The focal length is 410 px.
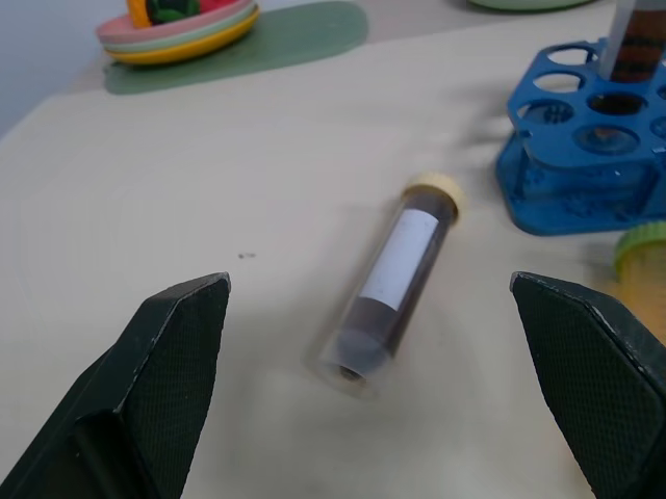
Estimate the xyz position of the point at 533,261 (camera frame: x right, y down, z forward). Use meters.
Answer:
(0.098, 0.005, 0.202)

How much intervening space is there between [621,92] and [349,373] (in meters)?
0.202

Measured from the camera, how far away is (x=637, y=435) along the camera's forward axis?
61 millimetres

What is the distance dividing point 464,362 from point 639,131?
13.4 cm

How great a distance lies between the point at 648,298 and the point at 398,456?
0.118 m

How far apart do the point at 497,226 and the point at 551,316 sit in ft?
0.477

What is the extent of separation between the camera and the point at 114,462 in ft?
0.193

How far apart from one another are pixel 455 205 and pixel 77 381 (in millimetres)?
174

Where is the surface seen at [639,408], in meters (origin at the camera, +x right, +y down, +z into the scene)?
(0.045, 0.023, 0.060)

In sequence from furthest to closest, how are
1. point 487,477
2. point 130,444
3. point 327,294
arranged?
point 327,294 → point 487,477 → point 130,444

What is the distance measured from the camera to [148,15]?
0.490 m

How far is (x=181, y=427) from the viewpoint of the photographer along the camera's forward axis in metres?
0.072

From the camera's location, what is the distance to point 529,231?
0.213 metres

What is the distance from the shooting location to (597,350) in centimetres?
6.9

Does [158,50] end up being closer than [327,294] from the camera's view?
No

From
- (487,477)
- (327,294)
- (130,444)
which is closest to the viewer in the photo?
(130,444)

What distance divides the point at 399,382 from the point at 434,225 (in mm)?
70

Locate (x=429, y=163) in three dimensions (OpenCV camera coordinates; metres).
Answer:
(0.061, -0.056, 0.262)

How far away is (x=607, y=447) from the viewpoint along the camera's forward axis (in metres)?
0.067

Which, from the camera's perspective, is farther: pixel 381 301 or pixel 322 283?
pixel 322 283

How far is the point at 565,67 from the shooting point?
9.30 inches

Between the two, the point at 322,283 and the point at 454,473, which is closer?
the point at 454,473

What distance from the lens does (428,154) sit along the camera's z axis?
269 mm
